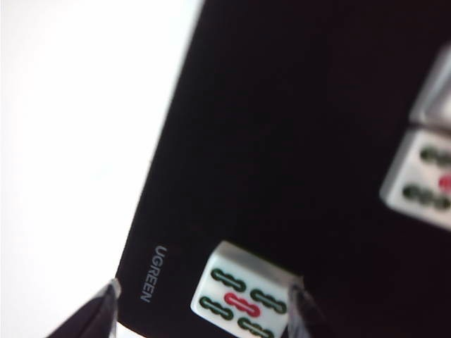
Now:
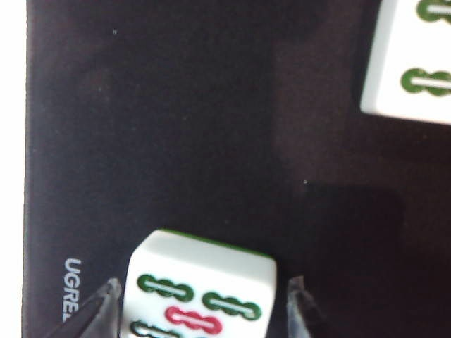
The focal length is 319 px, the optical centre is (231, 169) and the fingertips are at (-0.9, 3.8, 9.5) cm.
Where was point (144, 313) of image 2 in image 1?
[211, 293]
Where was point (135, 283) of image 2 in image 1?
[209, 272]
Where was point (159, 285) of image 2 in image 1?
[225, 277]
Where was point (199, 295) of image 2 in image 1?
[249, 290]
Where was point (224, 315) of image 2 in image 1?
[262, 306]
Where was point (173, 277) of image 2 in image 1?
[234, 274]
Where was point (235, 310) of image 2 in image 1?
[271, 304]
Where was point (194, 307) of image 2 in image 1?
[244, 296]
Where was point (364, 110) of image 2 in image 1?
[379, 196]
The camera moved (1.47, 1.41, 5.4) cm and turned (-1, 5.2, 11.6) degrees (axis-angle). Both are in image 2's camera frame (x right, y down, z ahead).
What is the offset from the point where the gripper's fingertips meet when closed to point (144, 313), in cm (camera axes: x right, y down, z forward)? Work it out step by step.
Match in image 1: (211, 293)
Lens distortion: small
Corrected for the turn = (211, 293) rotated by (1, -5.2, -11.6) degrees = (207, 292)
Disparity in x = 207 - 144 = 63 px
Pixels from centre = 207 - 231 = -24 px
Depth = (focal length * move right - pixels from centre * move ahead) / disparity = (319 * 1.47 - (-24) * 5.4) / 63 = (468.93 - (-129.6)) / 63 = 598.53 / 63 = 9.5 cm
Right of the camera = (x - centre x) * depth / focal length = (144 - 231) * 9.5 / 319 = -2.6 cm
Down from the camera = (y - centre y) * depth / focal length = (313 - 169) * 9.5 / 319 = 4.3 cm
From the fingertips = (right, down, depth) - fingertips = (-2.6, 4.3, 9.5) - (-0.9, 3.8, 9.5) = (-1.7, 0.5, 0.0) cm
Would closing now pinch that exact spot? yes
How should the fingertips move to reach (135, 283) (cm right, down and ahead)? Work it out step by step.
Match in image 1: (209, 272)
Lens distortion: small
Corrected for the turn = (209, 272) rotated by (1, -5.2, -11.6) degrees = (201, 272)
Disparity in x = 201 - 135 = 66 px
Pixels from centre = 201 - 231 = -30 px
Depth = (focal length * move right - pixels from centre * move ahead) / disparity = (319 * 1.47 - (-30) * 5.4) / 66 = (468.93 - (-162)) / 66 = 630.93 / 66 = 9.6 cm
Right of the camera = (x - centre x) * depth / focal length = (135 - 231) * 9.6 / 319 = -2.9 cm
Down from the camera = (y - centre y) * depth / focal length = (283 - 169) * 9.6 / 319 = 3.4 cm
From the fingertips = (right, down, depth) - fingertips = (-2.9, 3.4, 9.6) - (-0.9, 3.8, 9.5) = (-2.0, -0.4, 0.1) cm
Would closing now pinch that exact spot? yes
